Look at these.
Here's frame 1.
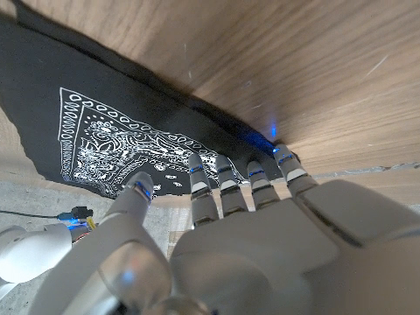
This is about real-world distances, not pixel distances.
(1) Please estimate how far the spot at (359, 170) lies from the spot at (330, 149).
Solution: Roughly 8.6 cm.
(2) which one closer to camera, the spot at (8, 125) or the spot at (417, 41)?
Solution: The spot at (417, 41).
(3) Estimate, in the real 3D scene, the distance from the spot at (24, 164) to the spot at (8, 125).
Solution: Roughly 23.1 cm.
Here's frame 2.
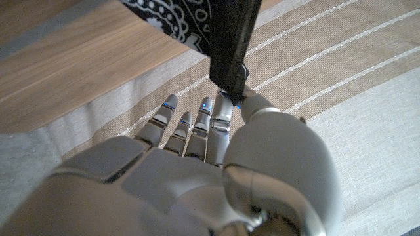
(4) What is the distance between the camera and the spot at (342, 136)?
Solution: Roughly 48.0 cm.
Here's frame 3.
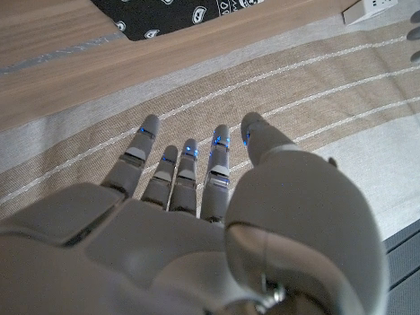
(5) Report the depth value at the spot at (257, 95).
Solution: Roughly 63.5 cm.
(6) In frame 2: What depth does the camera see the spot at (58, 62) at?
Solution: Roughly 28.5 cm.
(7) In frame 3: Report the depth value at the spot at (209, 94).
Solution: Roughly 59.9 cm.
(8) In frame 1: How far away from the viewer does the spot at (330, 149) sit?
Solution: Roughly 20.2 cm.
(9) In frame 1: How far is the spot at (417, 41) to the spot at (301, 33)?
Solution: Roughly 5.1 cm.
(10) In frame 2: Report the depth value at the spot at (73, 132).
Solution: Roughly 48.5 cm.
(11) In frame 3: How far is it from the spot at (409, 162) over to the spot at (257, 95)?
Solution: Roughly 73.0 cm.
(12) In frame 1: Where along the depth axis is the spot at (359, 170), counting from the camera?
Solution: Roughly 25.3 cm.
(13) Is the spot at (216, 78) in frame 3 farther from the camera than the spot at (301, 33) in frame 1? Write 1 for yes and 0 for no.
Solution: 1
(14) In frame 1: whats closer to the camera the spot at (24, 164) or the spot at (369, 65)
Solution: The spot at (369, 65).
